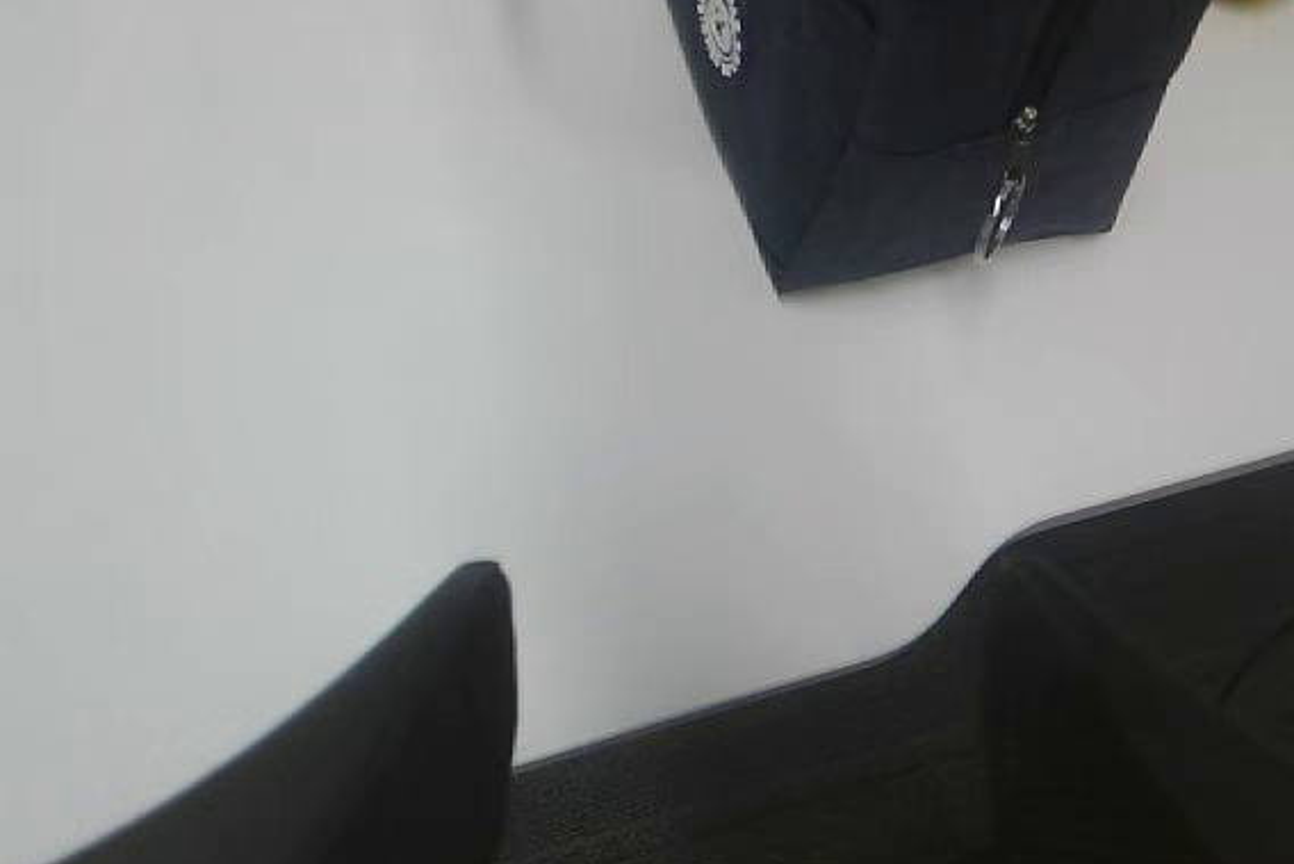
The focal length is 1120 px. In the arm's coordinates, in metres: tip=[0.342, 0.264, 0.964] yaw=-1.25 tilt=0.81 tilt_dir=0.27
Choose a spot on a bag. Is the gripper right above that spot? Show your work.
Bag: pixel (939, 26)
Spot straight below the gripper: (674, 845)
Offset right in the image ≈ 0.047 m
Offset up in the image ≈ 0.149 m
Image right, in the arm's axes = (cos(yaw), sin(yaw)) = (cos(-1.25), sin(-1.25)) = (0.315, -0.949)
Image up, in the arm's axes = (-sin(yaw), cos(yaw)) = (0.949, 0.315)
Move = offset right × image right + offset up × image up = 0.047 × (0.315, -0.949) + 0.149 × (0.949, 0.315) = (0.156, 0.002) m
Target = tip + move = (0.342, 0.264) + (0.156, 0.002) = (0.498, 0.266) m
Distance to move = √(0.156² + 0.002²) = 0.156 m
Lined up (within 0.02 m)? 0.156 ≥ 0.02, so no
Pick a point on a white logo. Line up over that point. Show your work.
White logo: pixel (721, 26)
Spot straight below the gripper: (674, 845)
Offset right in the image ≈ 0.000 m
Offset up in the image ≈ 0.204 m
Image right, in the arm's axes = (cos(yaw), sin(yaw)) = (cos(-1.25), sin(-1.25)) = (0.315, -0.949)
Image up, in the arm's axes = (-sin(yaw), cos(yaw)) = (0.949, 0.315)
Move = offset right × image right + offset up × image up = 0.000 × (0.315, -0.949) + 0.204 × (0.949, 0.315) = (0.194, 0.064) m
Target = tip + move = (0.342, 0.264) + (0.194, 0.064) = (0.536, 0.328) m
Distance to move = √(0.194² + 0.064²) = 0.204 m
Lined up before the move (within 0.02 m)? 0.204 ≥ 0.02, so no
